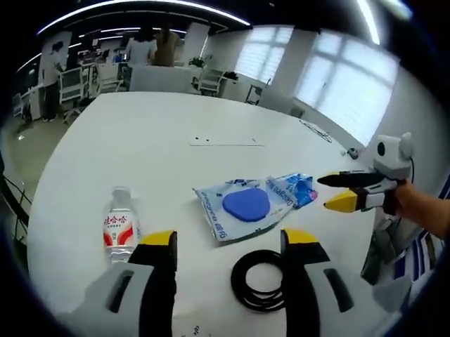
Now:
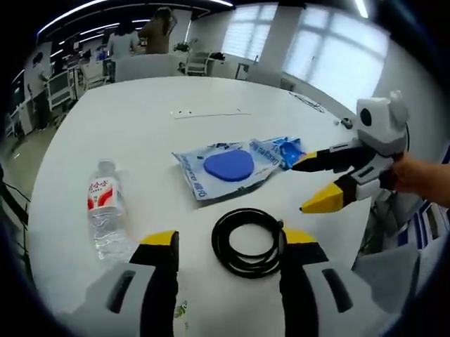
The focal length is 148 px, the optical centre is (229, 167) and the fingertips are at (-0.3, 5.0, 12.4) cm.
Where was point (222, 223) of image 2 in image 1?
[240, 262]
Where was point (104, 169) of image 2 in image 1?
[119, 198]
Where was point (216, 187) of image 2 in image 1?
[235, 227]
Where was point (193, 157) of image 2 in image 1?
[213, 194]
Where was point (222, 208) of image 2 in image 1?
[240, 249]
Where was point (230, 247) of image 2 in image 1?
[246, 284]
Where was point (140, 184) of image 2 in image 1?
[157, 217]
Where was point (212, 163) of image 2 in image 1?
[231, 201]
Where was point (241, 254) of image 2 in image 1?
[254, 290]
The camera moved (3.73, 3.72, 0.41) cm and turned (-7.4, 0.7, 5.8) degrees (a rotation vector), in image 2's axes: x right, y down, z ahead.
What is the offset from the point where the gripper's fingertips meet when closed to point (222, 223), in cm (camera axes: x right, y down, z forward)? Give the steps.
In image 1: (240, 262)
Lens distortion: too large to triangulate
Depth ~ 20.2 cm
Right of the camera ~ -0.9 cm
Down from the camera ~ 8.1 cm
From the fingertips = (right, down, depth) - fingertips = (-0.9, 8.1, 20.2) - (-0.3, 5.0, 12.4) = (-0.6, 3.1, 7.8) cm
Would the fingertips close on that exact spot? no
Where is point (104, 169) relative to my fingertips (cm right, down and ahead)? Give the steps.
In image 1: (119, 198)
Lens distortion: too large to triangulate
Depth ~ 17.0 cm
Right of the camera ~ -19.4 cm
Down from the camera ~ 0.4 cm
From the fingertips = (right, down, depth) - fingertips = (-19.4, 0.4, 17.0) - (-0.3, 5.0, 12.4) = (-19.1, -4.6, 4.6) cm
Would the fingertips close on that exact spot? no
